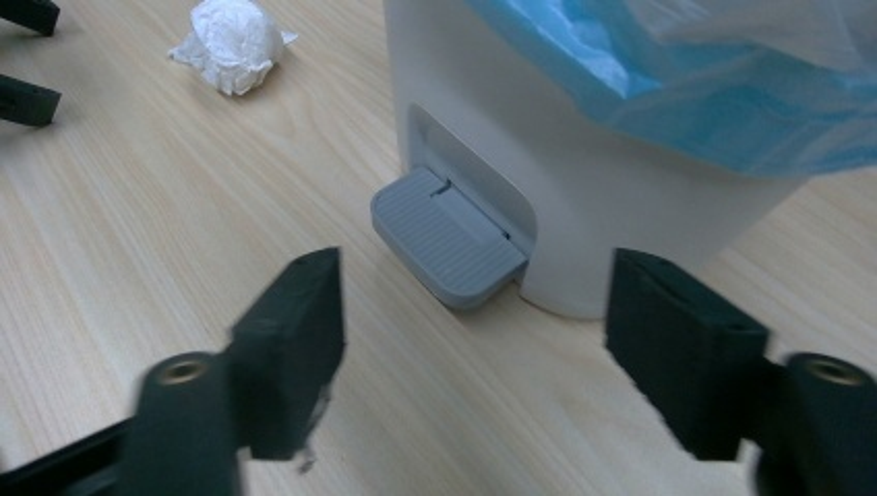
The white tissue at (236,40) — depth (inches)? Close to 10.0 inches.
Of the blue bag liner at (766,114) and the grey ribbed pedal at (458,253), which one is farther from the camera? I'd go with the grey ribbed pedal.
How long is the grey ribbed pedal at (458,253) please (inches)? 2.7 inches or so.
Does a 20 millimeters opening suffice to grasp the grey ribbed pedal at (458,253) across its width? no
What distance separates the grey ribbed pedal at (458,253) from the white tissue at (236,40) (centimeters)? Approximately 18.5 centimeters.
